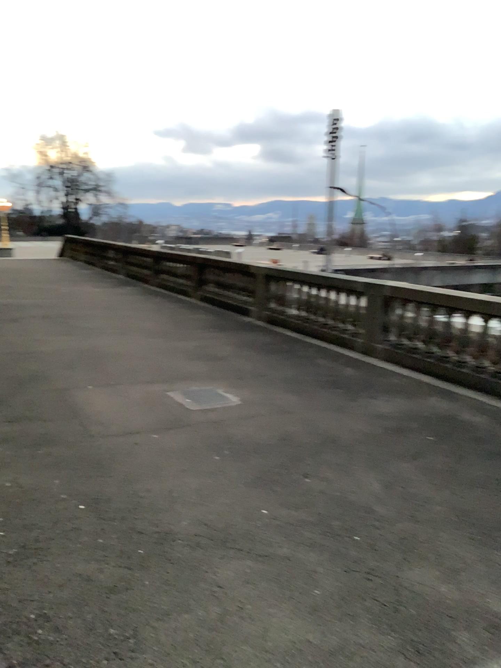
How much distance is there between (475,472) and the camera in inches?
163

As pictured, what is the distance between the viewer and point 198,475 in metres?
3.83

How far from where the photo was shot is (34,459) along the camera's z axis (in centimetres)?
394

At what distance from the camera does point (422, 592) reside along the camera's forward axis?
2715mm

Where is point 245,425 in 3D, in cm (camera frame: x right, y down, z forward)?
(-4, 86, 484)

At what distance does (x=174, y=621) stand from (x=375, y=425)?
2981mm

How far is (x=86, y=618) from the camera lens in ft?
7.86

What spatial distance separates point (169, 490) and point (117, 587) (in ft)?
3.24

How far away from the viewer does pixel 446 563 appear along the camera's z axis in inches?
117

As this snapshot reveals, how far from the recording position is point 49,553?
284 centimetres

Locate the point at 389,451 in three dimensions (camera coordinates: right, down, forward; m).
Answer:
(1.11, 0.99, 4.42)

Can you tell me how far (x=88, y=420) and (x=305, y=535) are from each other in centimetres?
236

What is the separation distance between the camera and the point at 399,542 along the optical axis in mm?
3135

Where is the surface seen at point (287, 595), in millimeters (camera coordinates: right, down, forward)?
(178, 1269, 2627)

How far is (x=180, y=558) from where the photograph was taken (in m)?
2.86

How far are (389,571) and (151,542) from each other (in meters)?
1.25
